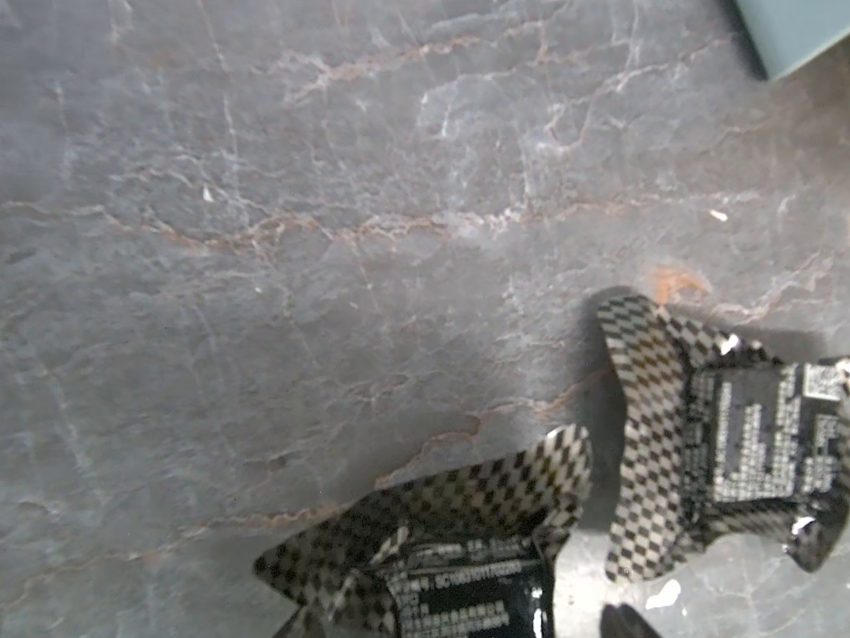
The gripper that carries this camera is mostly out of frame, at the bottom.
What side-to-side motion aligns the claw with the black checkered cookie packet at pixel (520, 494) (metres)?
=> For the black checkered cookie packet at pixel (520, 494): 0.014 m right.
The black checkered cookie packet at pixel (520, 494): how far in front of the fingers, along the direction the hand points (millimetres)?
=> Roughly 17 mm ahead of the tips.
